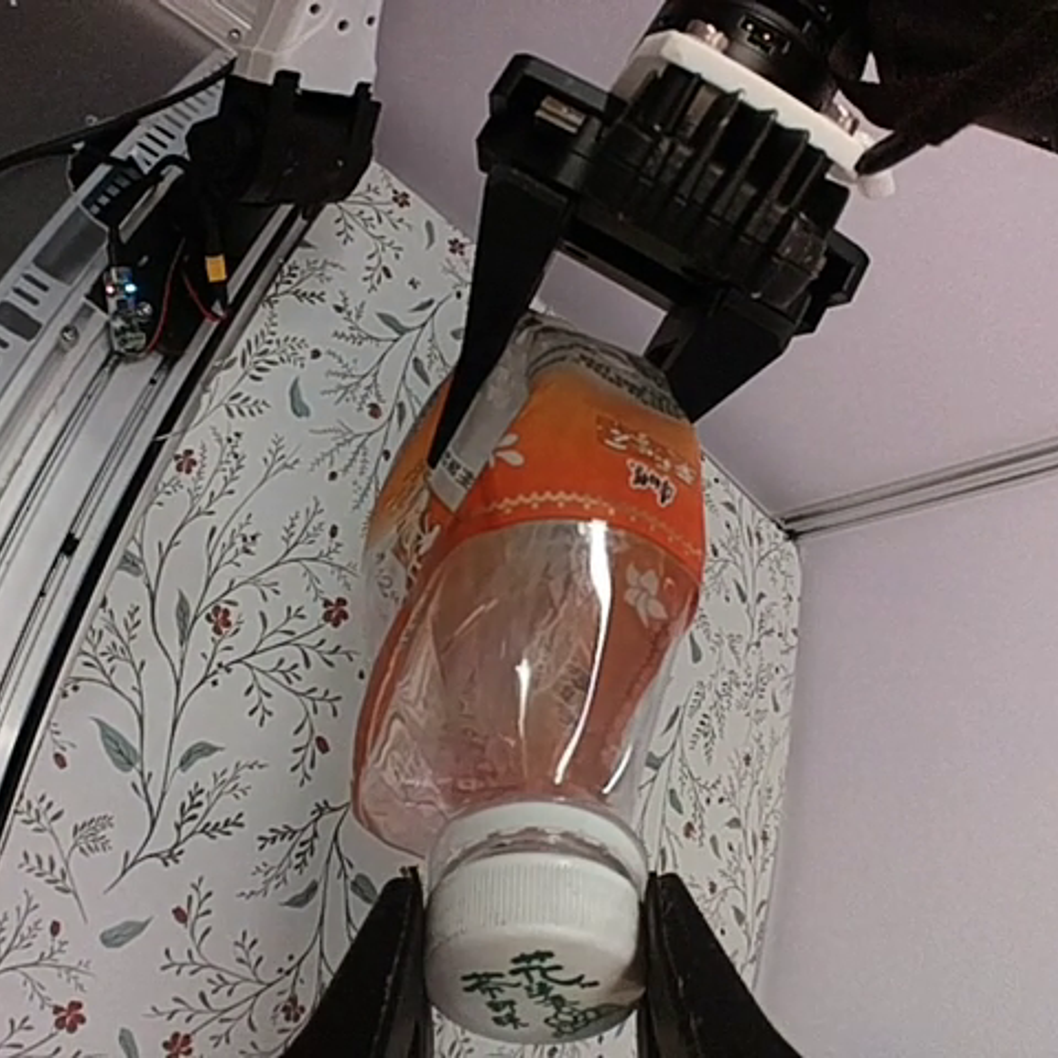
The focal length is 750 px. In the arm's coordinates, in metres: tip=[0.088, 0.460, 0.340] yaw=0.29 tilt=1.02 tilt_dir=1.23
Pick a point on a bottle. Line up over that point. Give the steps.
Bottle: at (532, 563)
Going straight down, the gripper lands at: (78, 786)
Error right in the picture ≈ 0.005 m
Error up in the picture ≈ 0.051 m
Picture right, in the arm's axes = (cos(yaw), sin(yaw)) = (cos(0.29), sin(0.29)) = (0.958, 0.286)
Picture up, in the arm's axes = (-sin(yaw), cos(yaw)) = (-0.286, 0.958)
Move = error right * picture right + error up * picture up = 0.005 * (0.958, 0.286) + 0.051 * (-0.286, 0.958) = (-0.010, 0.050) m
Target = tip + move = (0.088, 0.460) + (-0.010, 0.050) = (0.078, 0.510) m
Length of the move = sqrt((-0.010)^2 + 0.050^2) = 0.051 m
Already lined up (within 0.02 m)? 0.051 >= 0.02, so no
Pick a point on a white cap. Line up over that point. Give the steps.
White cap: at (532, 924)
Going straight down, the gripper lands at: (78, 786)
Error right in the picture ≈ -0.014 m (measured parallel to the ground, though from here the point appears right of the landing spot)
Error up in the picture ≈ 0.001 m
Picture right, in the arm's axes = (cos(yaw), sin(yaw)) = (cos(0.29), sin(0.29)) = (0.958, 0.286)
Picture up, in the arm's axes = (-sin(yaw), cos(yaw)) = (-0.286, 0.958)
Move = error right * picture right + error up * picture up = -0.014 * (0.958, 0.286) + 0.001 * (-0.286, 0.958) = (-0.014, -0.003) m
Target = tip + move = (0.088, 0.460) + (-0.014, -0.003) = (0.074, 0.457) m
Length of the move = sqrt((-0.014)^2 + (-0.003)^2) = 0.014 m
Already lined up (within 0.02 m)? 0.014 < 0.02, so yes
